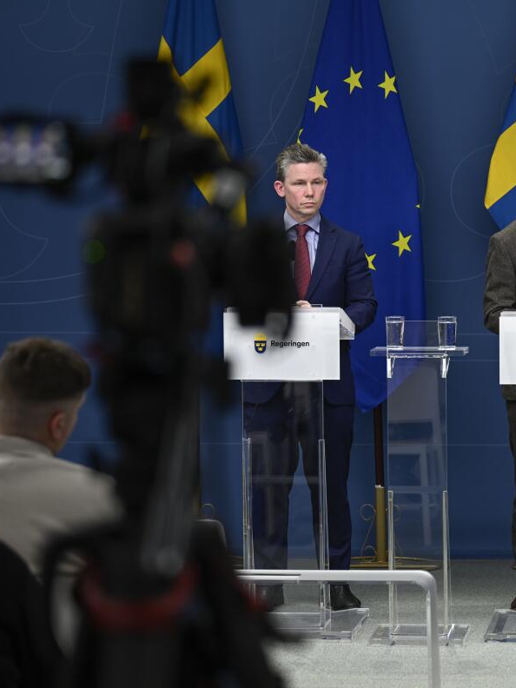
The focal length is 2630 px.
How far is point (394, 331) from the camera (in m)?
10.609
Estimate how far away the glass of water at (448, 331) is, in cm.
1062.5
